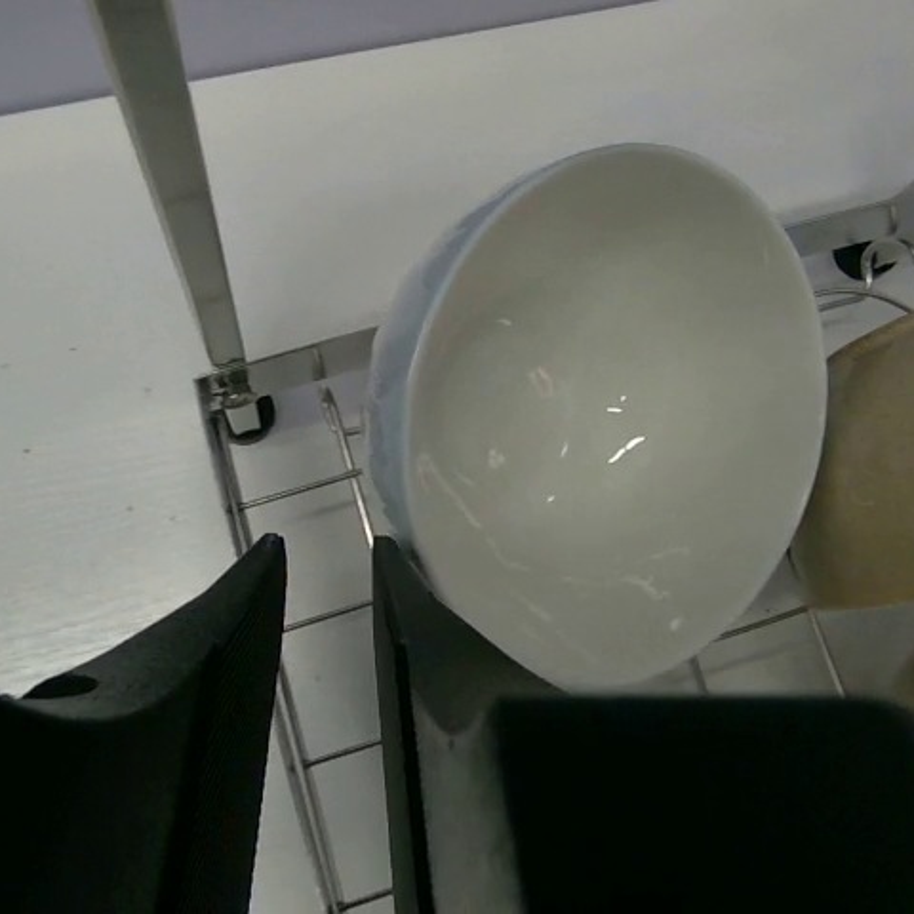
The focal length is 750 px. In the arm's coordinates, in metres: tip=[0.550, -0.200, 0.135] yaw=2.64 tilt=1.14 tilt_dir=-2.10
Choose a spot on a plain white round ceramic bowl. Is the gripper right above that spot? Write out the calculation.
Plain white round ceramic bowl: at (596, 400)
Spot straight below the gripper: (320, 597)
Offset right in the image ≈ 0.074 m
Offset up in the image ≈ 0.048 m
Image right, in the arm's axes = (cos(yaw), sin(yaw)) = (cos(2.64), sin(2.64)) = (-0.877, 0.481)
Image up, in the arm's axes = (-sin(yaw), cos(yaw)) = (-0.481, -0.877)
Move = offset right × image right + offset up × image up = 0.074 × (-0.877, 0.481) + 0.048 × (-0.481, -0.877) = (-0.088, -0.007) m
Target = tip + move = (0.550, -0.200) + (-0.088, -0.007) = (0.462, -0.207) m
Distance to move = √((-0.088)² + (-0.007)²) = 0.088 m
Lined up (within 0.02 m)? 0.088 ≥ 0.02, so no
